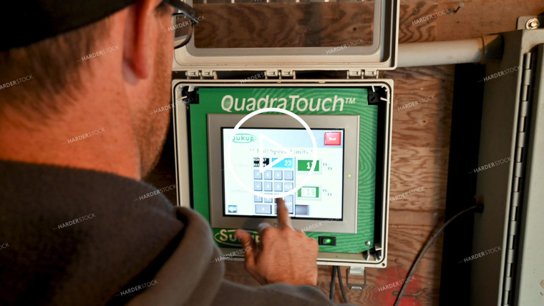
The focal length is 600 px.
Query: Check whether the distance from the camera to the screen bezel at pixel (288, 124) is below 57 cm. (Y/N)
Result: N.
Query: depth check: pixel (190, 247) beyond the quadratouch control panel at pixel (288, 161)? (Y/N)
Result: N.
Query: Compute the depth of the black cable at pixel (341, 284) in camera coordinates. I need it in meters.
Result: 1.001 m.
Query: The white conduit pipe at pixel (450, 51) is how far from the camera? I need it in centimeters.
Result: 87.6 cm.
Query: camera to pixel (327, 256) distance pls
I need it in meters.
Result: 0.908 m.
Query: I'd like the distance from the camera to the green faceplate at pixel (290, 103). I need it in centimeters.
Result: 87.7 cm.
